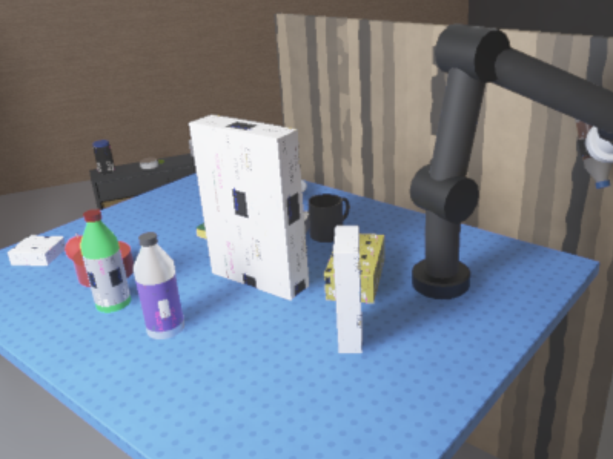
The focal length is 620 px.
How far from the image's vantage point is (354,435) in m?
0.858

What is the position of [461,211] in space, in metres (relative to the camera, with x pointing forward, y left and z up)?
(1.074, -0.273, 0.033)

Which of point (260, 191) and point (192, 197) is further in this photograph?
point (192, 197)

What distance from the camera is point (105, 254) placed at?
1132mm

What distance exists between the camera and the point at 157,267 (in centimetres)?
104.1

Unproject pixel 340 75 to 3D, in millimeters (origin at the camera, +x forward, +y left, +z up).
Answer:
(1817, -100, 454)

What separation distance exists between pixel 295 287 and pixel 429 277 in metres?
0.254

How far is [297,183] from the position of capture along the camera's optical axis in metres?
1.109

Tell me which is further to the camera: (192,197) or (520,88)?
(192,197)

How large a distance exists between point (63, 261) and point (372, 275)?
0.697 meters

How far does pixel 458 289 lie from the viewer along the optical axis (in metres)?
1.133

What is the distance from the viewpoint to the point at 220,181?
1.161m

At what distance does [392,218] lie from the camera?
4.805 feet

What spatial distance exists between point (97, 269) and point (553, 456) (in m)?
1.439

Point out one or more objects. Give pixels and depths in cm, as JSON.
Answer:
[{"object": "mug", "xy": [326, 217], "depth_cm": 134.9}, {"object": "box", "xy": [37, 250], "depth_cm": 136.5}, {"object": "bottle", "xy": [103, 264], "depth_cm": 113.9}]

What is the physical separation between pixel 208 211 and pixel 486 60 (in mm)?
587

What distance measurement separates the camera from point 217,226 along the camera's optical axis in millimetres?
1219
